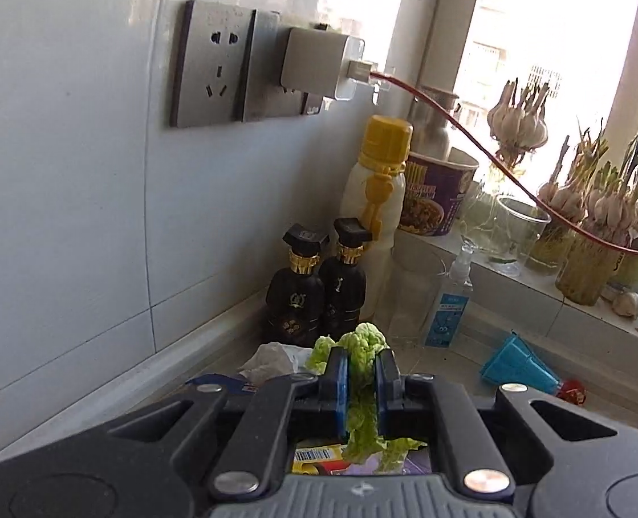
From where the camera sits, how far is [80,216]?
0.786ft

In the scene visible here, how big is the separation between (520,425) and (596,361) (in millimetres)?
486

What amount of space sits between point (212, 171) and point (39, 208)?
0.150m

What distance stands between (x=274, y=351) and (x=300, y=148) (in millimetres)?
204

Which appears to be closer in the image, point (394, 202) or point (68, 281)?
point (68, 281)

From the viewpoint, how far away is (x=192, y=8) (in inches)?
9.07

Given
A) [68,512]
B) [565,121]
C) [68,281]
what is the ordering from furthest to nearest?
[565,121]
[68,281]
[68,512]

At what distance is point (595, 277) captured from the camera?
0.426 metres

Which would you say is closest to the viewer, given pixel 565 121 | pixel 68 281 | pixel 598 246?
pixel 68 281

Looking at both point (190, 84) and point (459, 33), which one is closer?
point (190, 84)

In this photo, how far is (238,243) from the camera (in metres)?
0.396

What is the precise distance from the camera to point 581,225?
0.437 meters

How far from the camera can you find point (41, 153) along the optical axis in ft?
0.651

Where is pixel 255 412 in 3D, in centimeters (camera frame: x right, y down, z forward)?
(-1.3, 3.1, 8.1)

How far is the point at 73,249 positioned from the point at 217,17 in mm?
184

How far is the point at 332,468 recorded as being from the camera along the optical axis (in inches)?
12.48

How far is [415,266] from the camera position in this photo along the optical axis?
51.5 cm

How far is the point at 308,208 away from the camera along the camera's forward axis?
47.6cm

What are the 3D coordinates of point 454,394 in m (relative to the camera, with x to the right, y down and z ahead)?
(0.030, 0.030, 0.086)

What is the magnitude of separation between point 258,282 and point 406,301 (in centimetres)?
19.0

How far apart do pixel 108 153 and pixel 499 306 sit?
460 millimetres

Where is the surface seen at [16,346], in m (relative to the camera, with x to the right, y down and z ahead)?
(-0.205, 0.058, 0.222)

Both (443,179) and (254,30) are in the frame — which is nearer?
(254,30)
